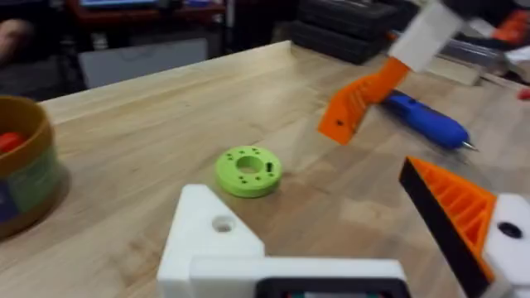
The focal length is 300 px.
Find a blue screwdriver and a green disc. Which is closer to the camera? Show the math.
Blue screwdriver: pixel (427, 121), depth ~ 51.9 cm
Green disc: pixel (247, 165), depth ~ 42.7 cm
Comparison: 42.7 < 51.9
Closer: green disc
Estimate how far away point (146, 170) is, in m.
0.41
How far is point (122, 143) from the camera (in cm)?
45.1
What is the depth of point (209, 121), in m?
0.52
